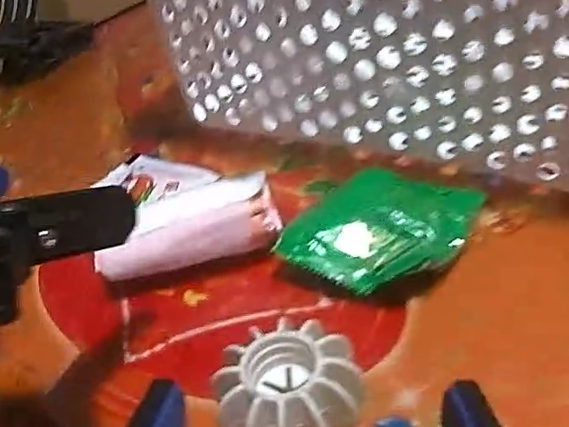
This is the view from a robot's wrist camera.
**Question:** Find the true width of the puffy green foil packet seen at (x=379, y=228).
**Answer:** Something like 2.4 in.

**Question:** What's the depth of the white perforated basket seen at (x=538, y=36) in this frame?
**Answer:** About 6.6 in from the camera.

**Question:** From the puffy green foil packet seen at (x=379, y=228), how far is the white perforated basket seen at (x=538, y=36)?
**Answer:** It comes to 3.8 in.

